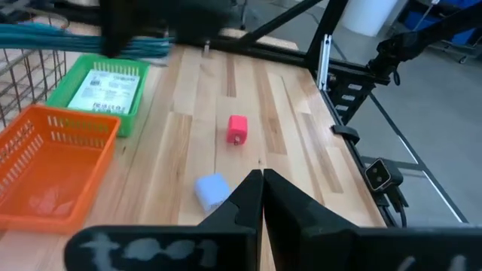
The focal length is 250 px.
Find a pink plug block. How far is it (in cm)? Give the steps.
Position in the image: (236, 135)
Edges: (235, 144), (239, 115)
Span in the image = sqrt((239 - 235)**2 + (144 - 115)**2) = 29 px
Physical span ~ 5.2 cm
Depth = focal length * physical span / span in the image = 250 * 5.2 / 29 = 44.8 cm
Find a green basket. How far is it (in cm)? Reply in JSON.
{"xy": [89, 61], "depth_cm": 42.3}
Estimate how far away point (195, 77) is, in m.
0.56
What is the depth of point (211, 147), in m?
0.42
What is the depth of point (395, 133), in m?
2.44
